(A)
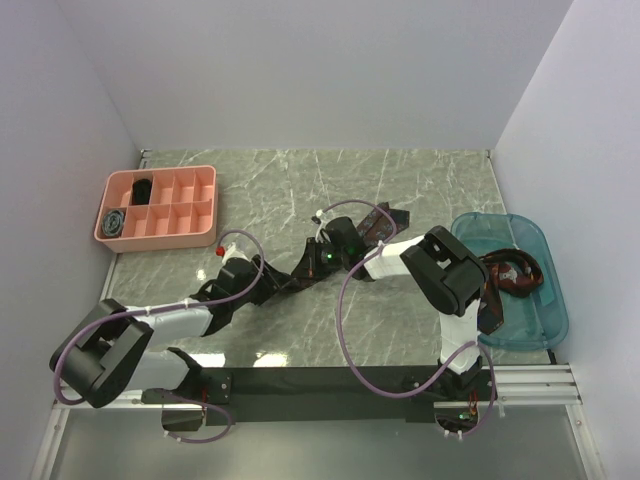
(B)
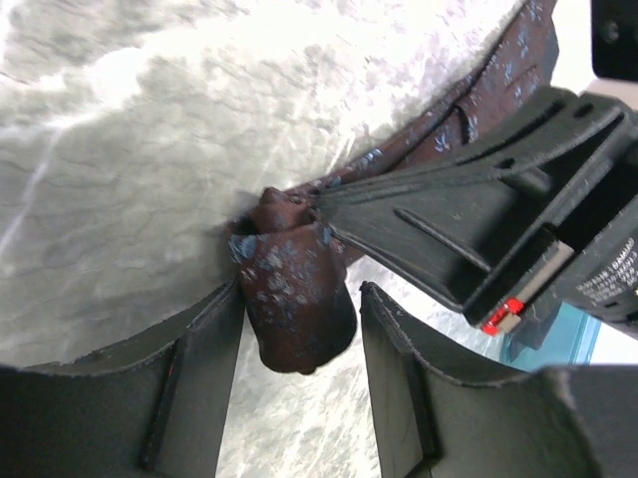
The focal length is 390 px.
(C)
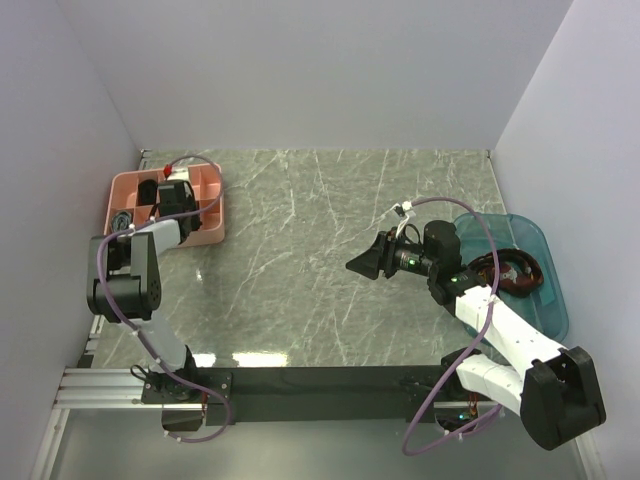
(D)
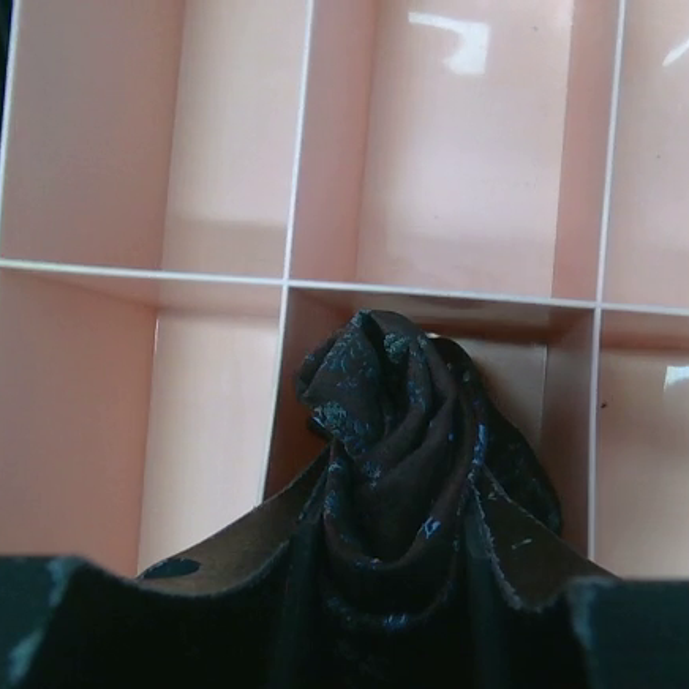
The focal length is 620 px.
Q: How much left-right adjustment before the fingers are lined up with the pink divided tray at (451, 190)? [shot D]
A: About 1 centimeter to the right, I think.
